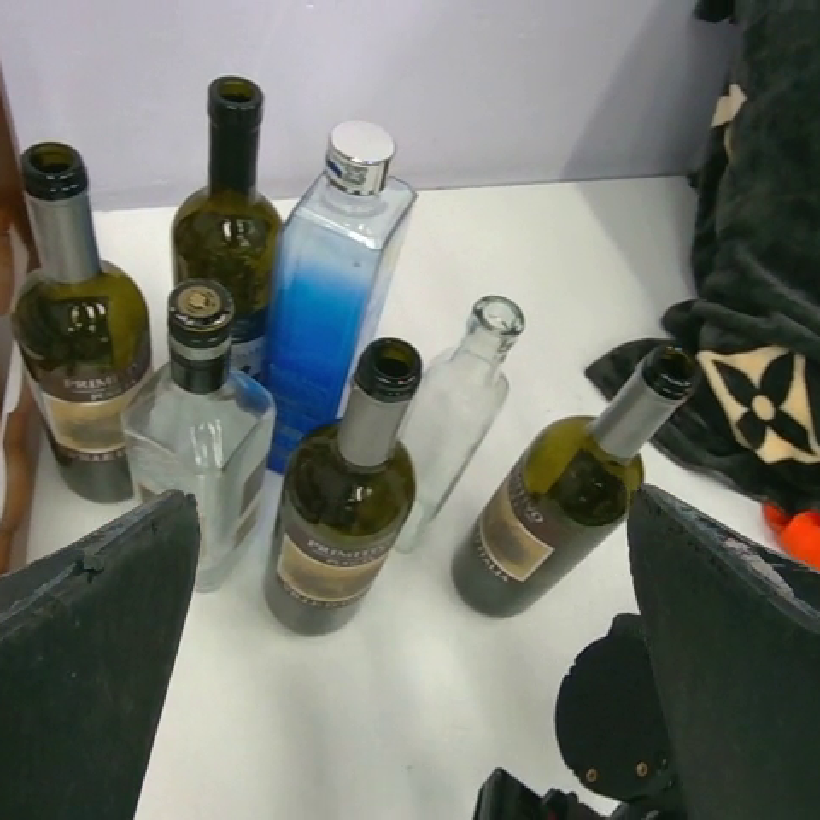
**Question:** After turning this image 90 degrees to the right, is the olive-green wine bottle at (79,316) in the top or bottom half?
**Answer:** top

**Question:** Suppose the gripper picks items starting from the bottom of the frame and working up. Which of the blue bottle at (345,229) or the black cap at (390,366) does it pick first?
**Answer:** the black cap

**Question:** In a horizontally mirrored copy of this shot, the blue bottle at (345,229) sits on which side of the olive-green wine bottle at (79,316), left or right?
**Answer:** left

